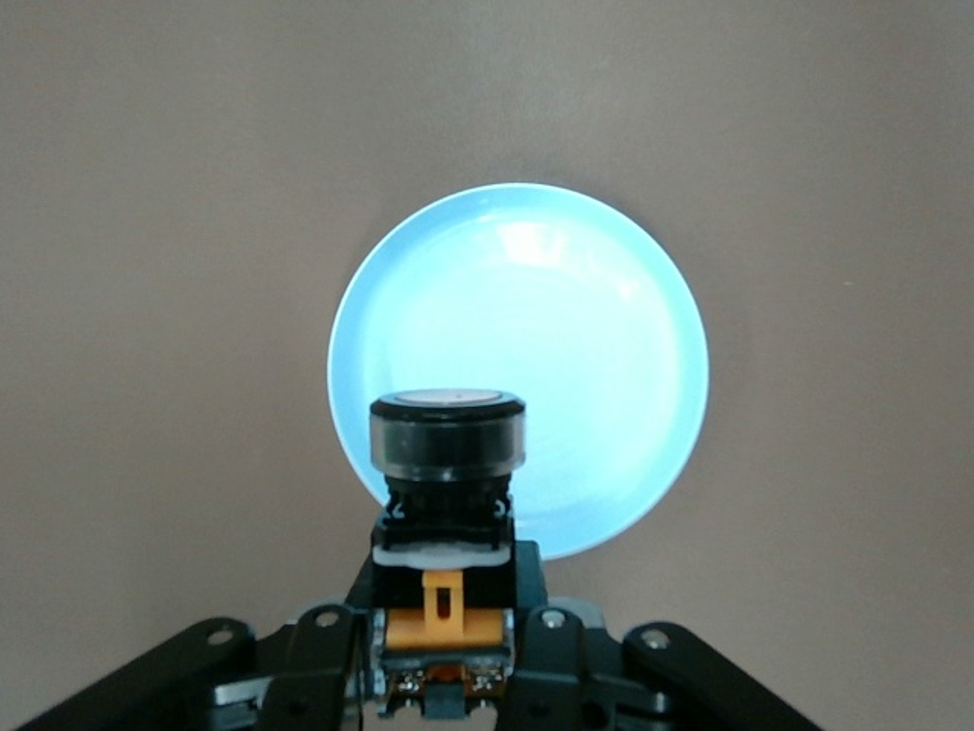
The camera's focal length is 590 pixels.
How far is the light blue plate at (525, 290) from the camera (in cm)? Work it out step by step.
Real span ≈ 18.5 cm
Opposite edges: (342, 301), (701, 422)
Apparent span = √((701 − 342)² + (422 − 301)²) = 379 px
Distance from the camera = focal length × real span ÷ apparent span = 590 × 18.5 ÷ 379 = 28.8 cm
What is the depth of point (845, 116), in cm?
29.0
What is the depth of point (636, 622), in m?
0.321
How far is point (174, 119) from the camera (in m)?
0.298
